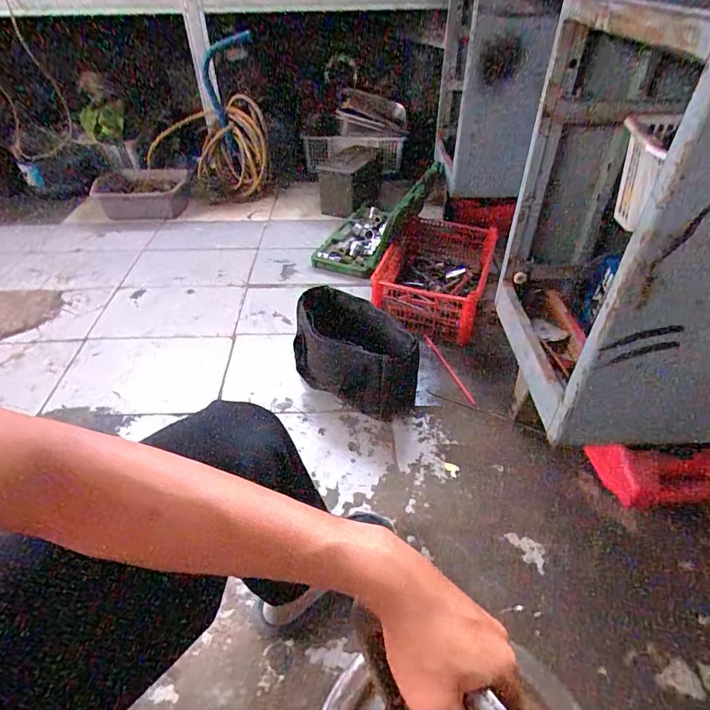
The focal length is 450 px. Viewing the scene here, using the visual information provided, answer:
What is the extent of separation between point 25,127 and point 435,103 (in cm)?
155.7

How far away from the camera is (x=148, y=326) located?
122.4 cm

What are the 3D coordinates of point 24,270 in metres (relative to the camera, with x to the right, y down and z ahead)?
(-0.996, -0.253, 1.342)

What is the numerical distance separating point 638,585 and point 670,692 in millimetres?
145

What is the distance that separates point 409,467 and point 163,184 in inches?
52.84

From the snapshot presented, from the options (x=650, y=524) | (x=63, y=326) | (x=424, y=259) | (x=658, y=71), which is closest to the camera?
(x=658, y=71)

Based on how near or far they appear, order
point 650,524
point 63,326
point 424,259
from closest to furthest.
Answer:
point 650,524, point 63,326, point 424,259

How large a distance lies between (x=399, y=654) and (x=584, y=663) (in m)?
0.600

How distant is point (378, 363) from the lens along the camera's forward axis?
98.7cm

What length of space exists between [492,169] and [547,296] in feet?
1.448

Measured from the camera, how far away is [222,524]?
0.921 ft

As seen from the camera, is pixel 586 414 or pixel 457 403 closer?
pixel 586 414

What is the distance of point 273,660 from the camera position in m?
0.664

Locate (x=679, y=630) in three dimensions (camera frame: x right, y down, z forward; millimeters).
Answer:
(507, 430, 695)

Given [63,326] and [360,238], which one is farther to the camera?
[360,238]

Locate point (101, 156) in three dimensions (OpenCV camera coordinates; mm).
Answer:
(-958, -748, 1681)

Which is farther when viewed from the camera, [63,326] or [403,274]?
[403,274]

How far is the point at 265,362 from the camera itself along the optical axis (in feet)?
3.837

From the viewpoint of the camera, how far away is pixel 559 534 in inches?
31.65

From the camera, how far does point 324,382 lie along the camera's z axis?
40.67 inches

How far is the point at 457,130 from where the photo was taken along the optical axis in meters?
1.182

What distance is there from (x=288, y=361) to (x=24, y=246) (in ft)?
3.177

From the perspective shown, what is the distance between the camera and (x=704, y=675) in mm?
654
